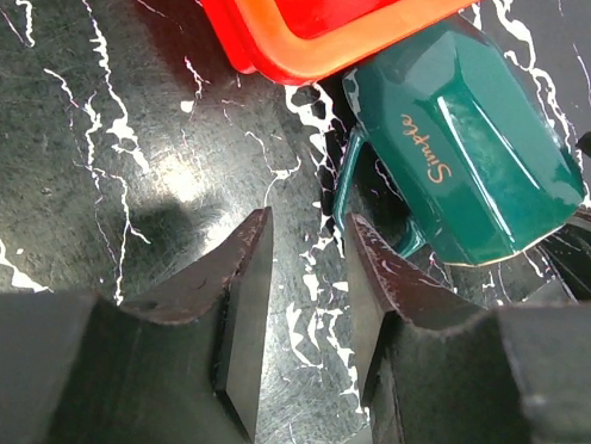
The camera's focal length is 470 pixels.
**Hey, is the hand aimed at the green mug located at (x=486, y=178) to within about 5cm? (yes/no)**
No.

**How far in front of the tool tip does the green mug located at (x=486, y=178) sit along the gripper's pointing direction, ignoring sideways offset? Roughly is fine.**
4cm.

